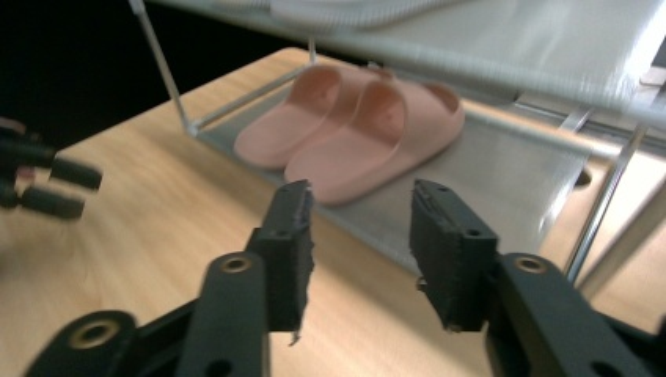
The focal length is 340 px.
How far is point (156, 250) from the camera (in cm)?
34.1
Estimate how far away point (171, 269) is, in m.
0.323
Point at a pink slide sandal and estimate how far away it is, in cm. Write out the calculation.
Pixel: (314, 110)
Endpoints: (255, 165), (355, 68)
Span in the image = sqrt((355 - 255)^2 + (165 - 68)^2) = 139 px
Actual span: about 17.8 cm
Distance = focal length * actual span / span in the image = 340 * 17.8 / 139 = 43.5 cm
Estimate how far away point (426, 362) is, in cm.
24.7
